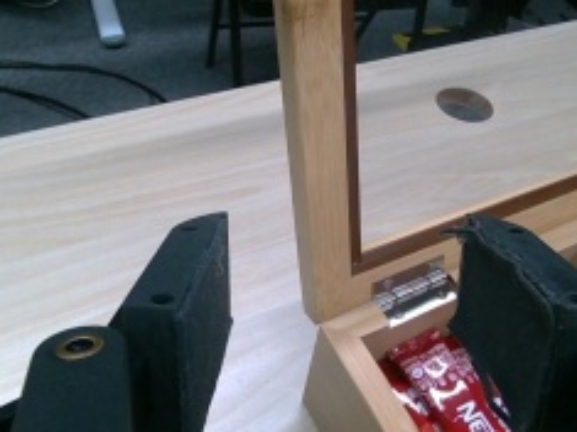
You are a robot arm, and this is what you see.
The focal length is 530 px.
Tell me how far into the scene pixel (283, 312) sits, measured from the camera.
Options: 304 millimetres | 633 millimetres
=> 304 millimetres
Say which is more distant from the camera: pixel (553, 239) or pixel (158, 342).
Options: pixel (553, 239) | pixel (158, 342)
=> pixel (553, 239)
Find the distance between pixel (111, 175) and the camera.
Options: 2609 millimetres | 1357 millimetres | 367 millimetres | 706 millimetres
=> 367 millimetres
Check if pixel (480, 50) is closer to camera than pixel (256, 352).
Options: No | Yes
=> Yes
Given 100 millimetres, is pixel (207, 369) nearer the camera than that?
Options: No | Yes
=> Yes
If I drew a straight line from pixel (111, 175) to pixel (553, 239), how long would it be?
Options: 276 millimetres | 130 millimetres
=> 276 millimetres
what is distance between pixel (480, 50) and pixel (207, 369)
Options: 112 millimetres | 182 millimetres | 293 millimetres | 474 millimetres
=> 182 millimetres
